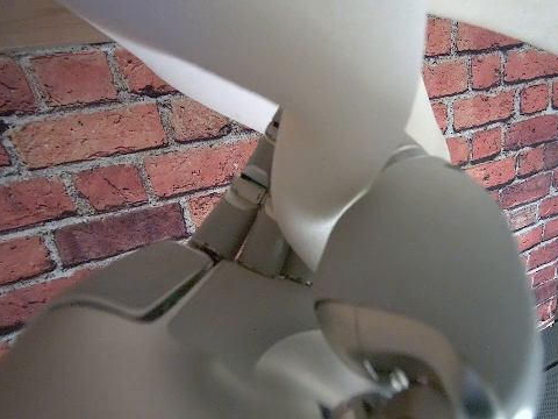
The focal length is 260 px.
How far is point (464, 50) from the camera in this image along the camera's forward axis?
47.3 cm

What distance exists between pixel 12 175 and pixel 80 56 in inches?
6.89

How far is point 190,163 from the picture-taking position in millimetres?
438

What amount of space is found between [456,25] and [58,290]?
0.81 m

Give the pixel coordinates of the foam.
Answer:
(324,93)

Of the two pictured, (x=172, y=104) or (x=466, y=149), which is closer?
(x=172, y=104)

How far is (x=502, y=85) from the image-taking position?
0.50 m

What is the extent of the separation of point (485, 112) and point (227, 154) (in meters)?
0.55

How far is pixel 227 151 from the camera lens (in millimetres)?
443

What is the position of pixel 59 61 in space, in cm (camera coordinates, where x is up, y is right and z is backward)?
(17.7, -27.9, -39.1)

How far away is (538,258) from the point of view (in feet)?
2.11

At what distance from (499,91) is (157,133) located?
0.67 m

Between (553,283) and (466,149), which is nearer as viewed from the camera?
(466,149)

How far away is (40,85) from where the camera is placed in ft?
1.29

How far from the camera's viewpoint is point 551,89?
0.52 m

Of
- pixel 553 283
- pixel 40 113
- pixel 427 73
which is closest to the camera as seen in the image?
pixel 40 113

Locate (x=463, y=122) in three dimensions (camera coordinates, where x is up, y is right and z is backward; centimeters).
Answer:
(17.1, 39.3, -50.3)

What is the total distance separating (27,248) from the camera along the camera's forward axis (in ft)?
1.42
